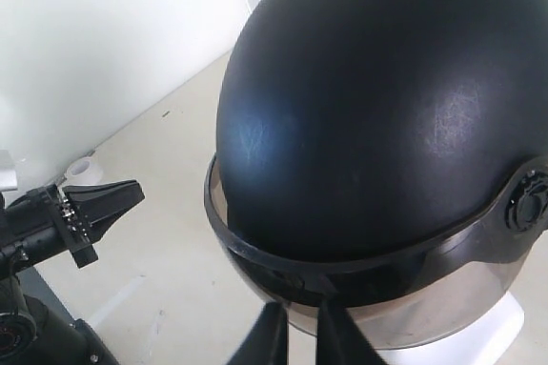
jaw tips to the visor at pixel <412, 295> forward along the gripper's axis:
11.0 cm
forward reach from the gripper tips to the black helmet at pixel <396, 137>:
11.7 cm
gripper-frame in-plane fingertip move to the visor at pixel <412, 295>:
5.8 cm to the right, 5.6 cm down
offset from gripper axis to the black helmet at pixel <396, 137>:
4.6 cm to the right, 2.5 cm up
